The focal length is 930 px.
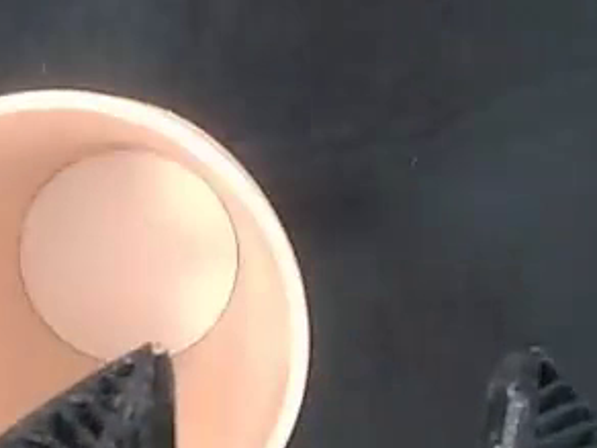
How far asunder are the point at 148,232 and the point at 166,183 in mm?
13

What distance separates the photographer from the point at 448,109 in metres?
0.237

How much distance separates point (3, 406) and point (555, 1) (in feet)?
0.529

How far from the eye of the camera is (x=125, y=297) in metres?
0.229

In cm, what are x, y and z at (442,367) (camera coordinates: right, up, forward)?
(3.8, -3.8, 24.8)

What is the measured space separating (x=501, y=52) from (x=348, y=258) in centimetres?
6.4

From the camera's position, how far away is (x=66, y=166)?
0.718 feet

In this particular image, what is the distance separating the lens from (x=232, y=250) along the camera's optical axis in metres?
0.230

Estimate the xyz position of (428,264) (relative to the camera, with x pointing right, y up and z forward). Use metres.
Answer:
(0.034, -0.011, 0.243)

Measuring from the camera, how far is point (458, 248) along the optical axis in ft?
0.798

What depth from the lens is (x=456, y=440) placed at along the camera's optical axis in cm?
25.1

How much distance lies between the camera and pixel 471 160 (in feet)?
0.787

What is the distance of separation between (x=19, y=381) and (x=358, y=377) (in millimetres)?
91

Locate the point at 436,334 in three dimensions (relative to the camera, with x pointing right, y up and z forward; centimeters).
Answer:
(3.6, -2.9, 24.6)

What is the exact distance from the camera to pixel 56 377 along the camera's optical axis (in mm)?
212

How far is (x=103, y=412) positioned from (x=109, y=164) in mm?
114

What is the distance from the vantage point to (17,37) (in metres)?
0.227
